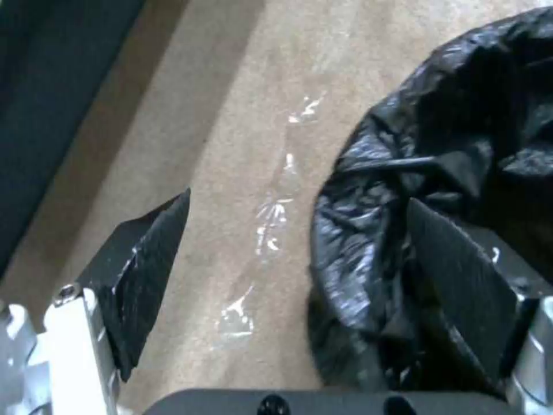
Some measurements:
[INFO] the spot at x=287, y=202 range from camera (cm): 44
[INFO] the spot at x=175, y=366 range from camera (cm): 38
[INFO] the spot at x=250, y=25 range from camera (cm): 53
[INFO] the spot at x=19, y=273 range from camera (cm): 43
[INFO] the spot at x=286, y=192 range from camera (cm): 44
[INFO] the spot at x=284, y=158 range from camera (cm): 46
